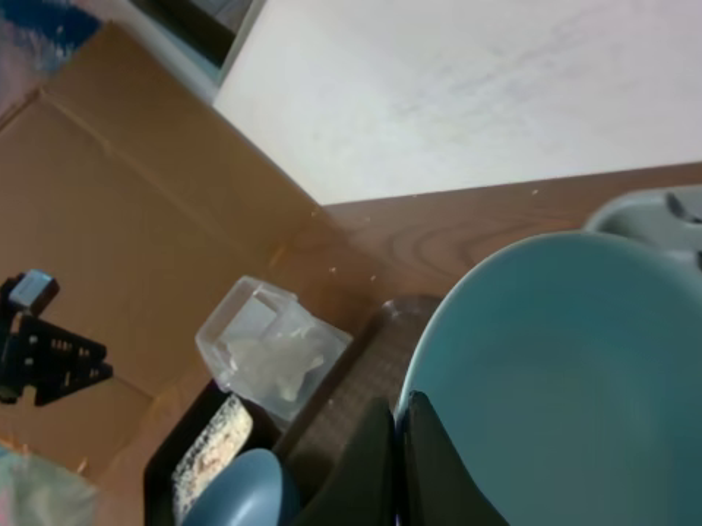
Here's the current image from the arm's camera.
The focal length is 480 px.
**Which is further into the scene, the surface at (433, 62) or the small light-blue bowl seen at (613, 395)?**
surface at (433, 62)

